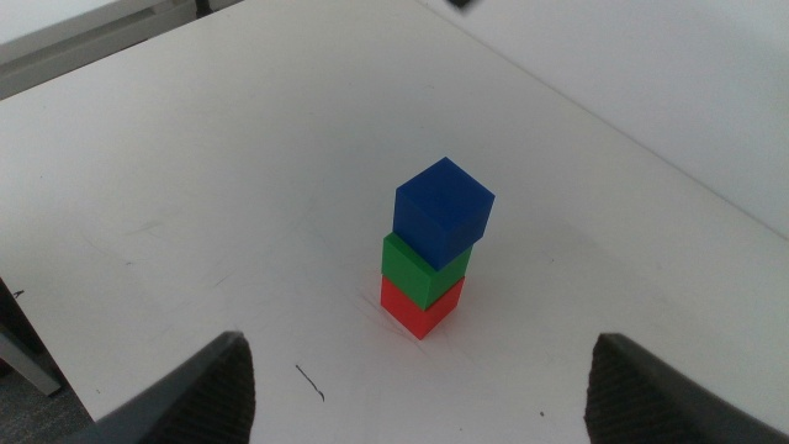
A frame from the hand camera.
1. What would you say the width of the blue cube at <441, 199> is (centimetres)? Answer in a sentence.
The blue cube at <441, 199> has a width of 6.5 centimetres.
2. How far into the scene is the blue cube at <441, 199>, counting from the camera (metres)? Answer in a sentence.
From the viewpoint of this photo, the blue cube at <441, 199> is 0.383 metres away.
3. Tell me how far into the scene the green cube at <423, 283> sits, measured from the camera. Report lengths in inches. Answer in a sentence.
The green cube at <423, 283> is at a depth of 16.4 inches.
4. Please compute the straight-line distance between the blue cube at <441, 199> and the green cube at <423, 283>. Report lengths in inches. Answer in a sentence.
The direct distance between the blue cube at <441, 199> and the green cube at <423, 283> works out to 2.8 inches.
